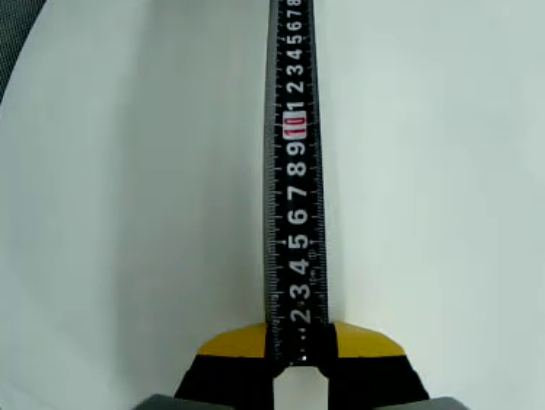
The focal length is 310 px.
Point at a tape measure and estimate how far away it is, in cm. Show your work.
Location: (295, 221)
Endpoints: (265, 174), (321, 172)
Size in the image = √((321 - 265)² + (174 - 172)²) = 56 px
Actual size ≈ 2.2 cm
Distance from the camera = focal length · actual size / size in the image = 310 · 2.2 / 56 = 12.2 cm
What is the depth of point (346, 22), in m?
0.161
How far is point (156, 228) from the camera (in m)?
0.136
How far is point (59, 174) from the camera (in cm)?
14.5
